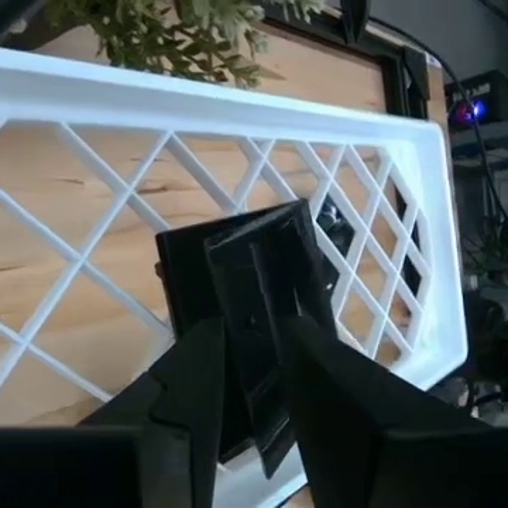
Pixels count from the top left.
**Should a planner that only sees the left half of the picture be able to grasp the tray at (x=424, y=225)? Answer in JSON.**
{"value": "no"}

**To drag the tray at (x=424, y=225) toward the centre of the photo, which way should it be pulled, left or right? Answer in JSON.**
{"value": "left"}

